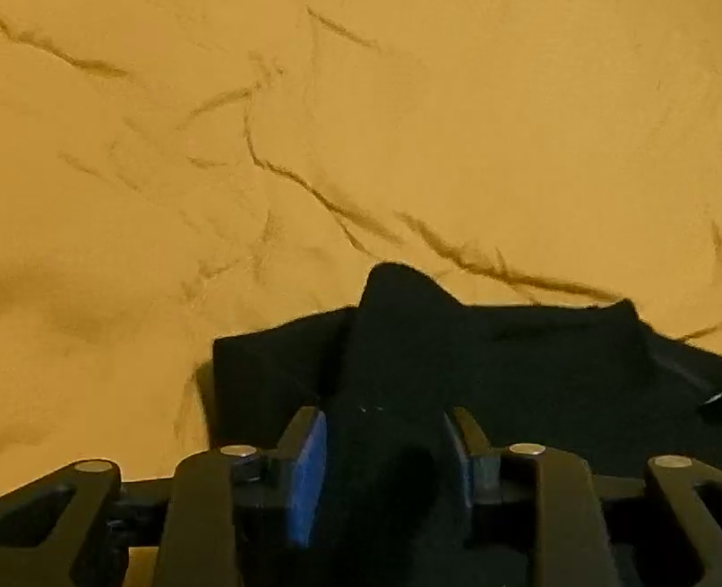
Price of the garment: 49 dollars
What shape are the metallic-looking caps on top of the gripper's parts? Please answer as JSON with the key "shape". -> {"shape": "round"}
what is distance of the mustard bedspread at (117,68) to the camera -> About 0.265 m.
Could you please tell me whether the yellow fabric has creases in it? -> Yes, it does.
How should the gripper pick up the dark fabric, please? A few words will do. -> Pinch a raised fold gently.
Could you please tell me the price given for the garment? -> The garment's price is given as 49 dollars.
The point at (531,254) — depth? -> It's 0.354 m away.
